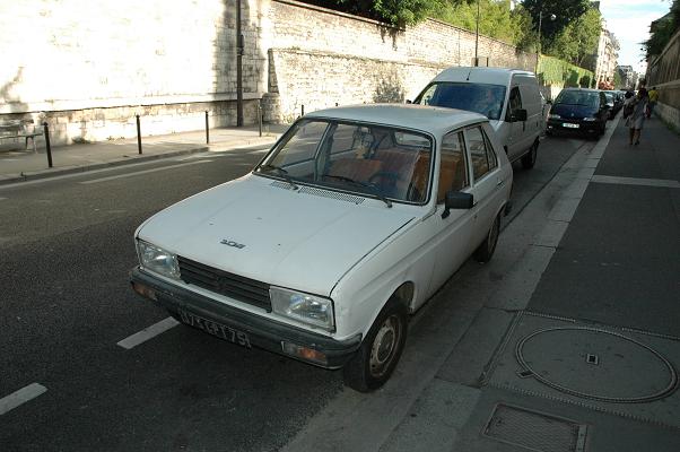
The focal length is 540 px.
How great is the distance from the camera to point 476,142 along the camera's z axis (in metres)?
4.97

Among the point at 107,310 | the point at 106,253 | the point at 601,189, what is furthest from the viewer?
the point at 601,189

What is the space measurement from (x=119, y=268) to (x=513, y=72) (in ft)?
27.3

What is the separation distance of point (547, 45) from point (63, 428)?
86332 mm

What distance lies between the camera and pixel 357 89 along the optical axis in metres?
27.9

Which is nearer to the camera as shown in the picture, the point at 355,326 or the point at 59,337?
the point at 355,326

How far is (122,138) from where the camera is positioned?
16.5 metres

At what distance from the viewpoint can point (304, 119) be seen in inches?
189

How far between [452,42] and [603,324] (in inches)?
1522

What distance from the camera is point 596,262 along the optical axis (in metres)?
6.11

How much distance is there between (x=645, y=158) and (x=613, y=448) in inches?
545

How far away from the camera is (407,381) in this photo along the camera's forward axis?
3645mm

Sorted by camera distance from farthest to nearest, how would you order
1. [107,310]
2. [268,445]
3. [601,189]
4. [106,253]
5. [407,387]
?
[601,189]
[106,253]
[107,310]
[407,387]
[268,445]

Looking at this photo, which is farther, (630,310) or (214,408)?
(630,310)

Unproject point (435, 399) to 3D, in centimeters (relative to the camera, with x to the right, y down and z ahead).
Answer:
(61, 110, 343)

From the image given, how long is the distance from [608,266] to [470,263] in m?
1.55

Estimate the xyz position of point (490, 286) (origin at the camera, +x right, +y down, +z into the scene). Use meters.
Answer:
(1.50, 0.60, 5.36)

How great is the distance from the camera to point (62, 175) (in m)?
11.0

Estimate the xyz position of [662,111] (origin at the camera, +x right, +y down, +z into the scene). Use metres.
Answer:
(20.72, -7.37, 34.66)

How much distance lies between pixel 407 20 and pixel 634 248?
27384 mm

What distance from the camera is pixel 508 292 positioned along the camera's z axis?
5219 millimetres

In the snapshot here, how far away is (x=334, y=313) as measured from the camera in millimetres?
2895

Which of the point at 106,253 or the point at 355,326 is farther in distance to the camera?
the point at 106,253
